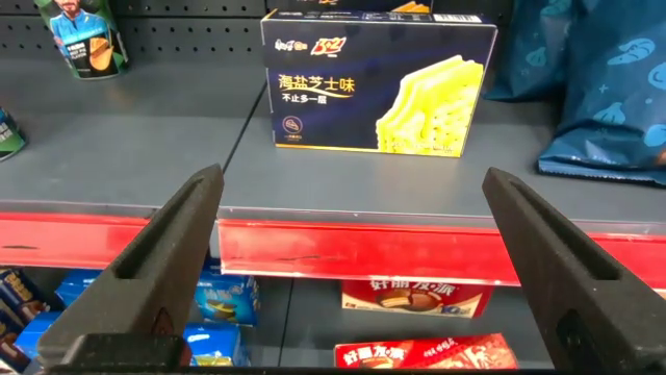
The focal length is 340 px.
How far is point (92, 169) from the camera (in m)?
0.285
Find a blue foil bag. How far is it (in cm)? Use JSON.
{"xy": [604, 84], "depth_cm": 27.6}
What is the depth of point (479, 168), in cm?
30.2
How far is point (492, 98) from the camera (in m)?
0.413
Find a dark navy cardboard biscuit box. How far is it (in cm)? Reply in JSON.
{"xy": [380, 84], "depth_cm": 28.8}
